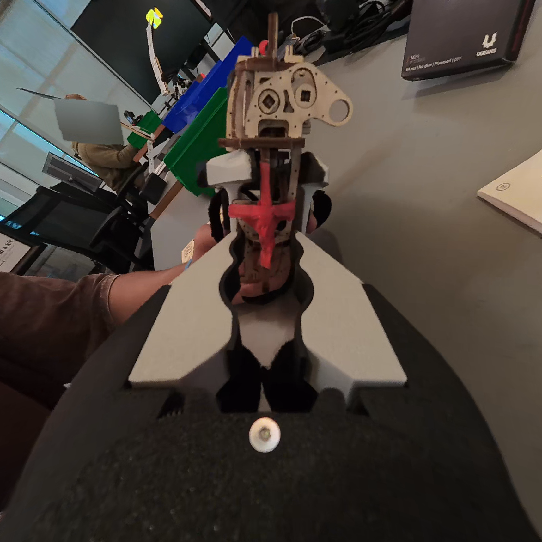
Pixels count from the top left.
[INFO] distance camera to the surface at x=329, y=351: 71 mm.
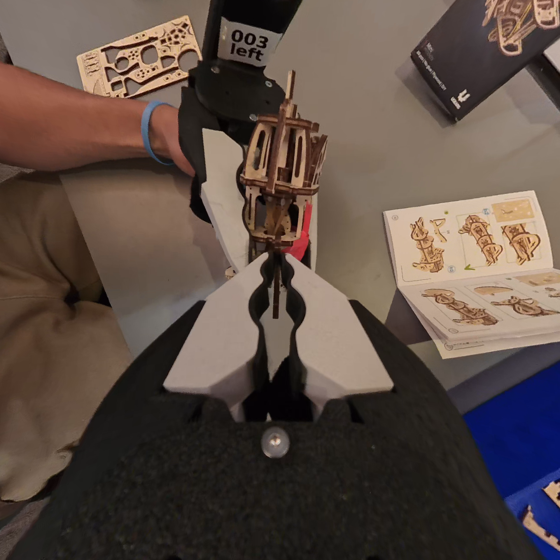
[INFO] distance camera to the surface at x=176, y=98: 312 mm.
